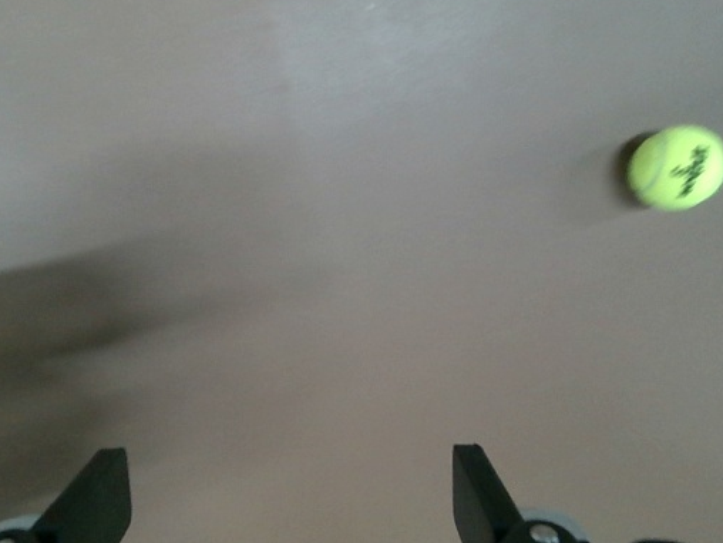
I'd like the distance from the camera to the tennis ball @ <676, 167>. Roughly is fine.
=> 45cm
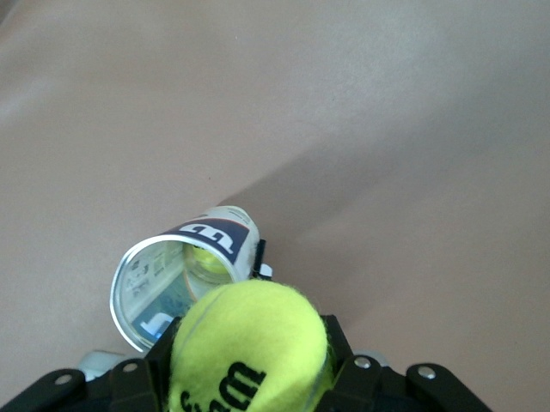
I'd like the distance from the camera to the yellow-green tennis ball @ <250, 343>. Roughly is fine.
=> 11cm
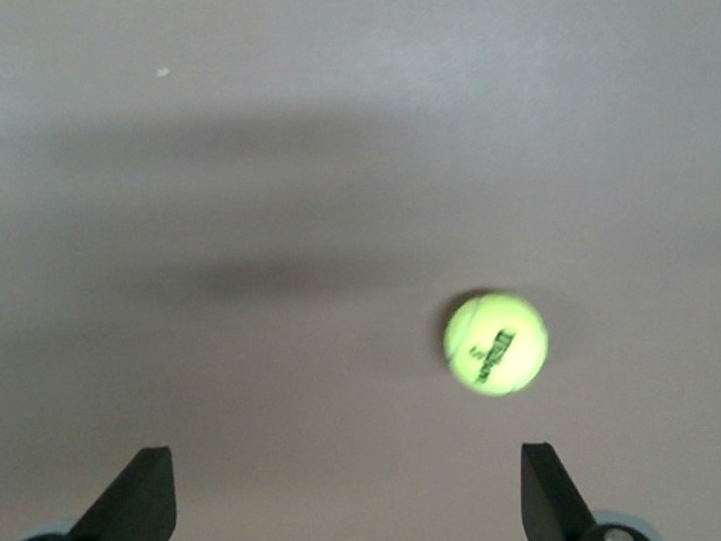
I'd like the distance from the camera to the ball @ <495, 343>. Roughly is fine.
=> 38cm
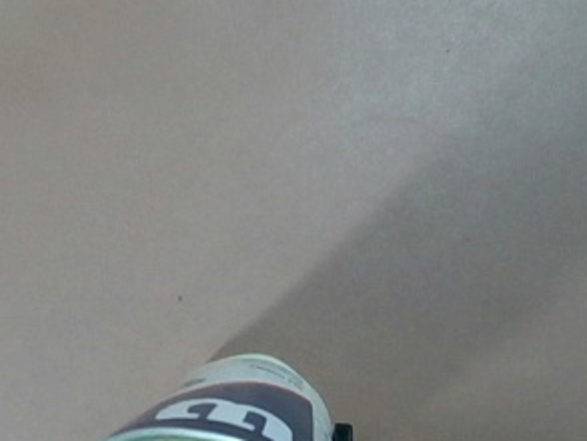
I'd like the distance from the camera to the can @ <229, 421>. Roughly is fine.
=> 19cm
